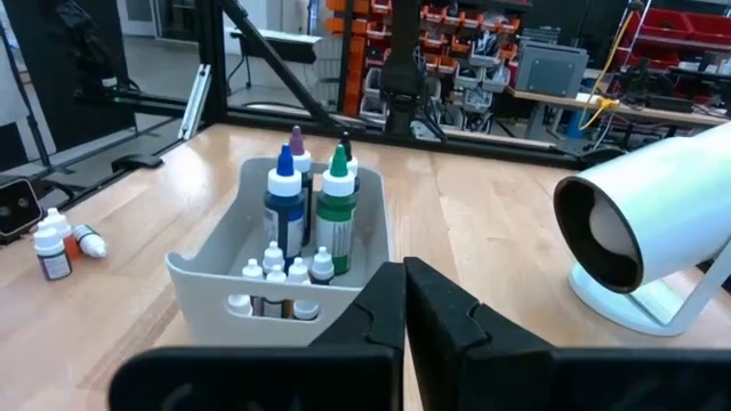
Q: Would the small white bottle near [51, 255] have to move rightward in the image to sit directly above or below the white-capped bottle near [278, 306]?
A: Yes
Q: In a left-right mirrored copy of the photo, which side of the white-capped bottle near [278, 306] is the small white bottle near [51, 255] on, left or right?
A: Right
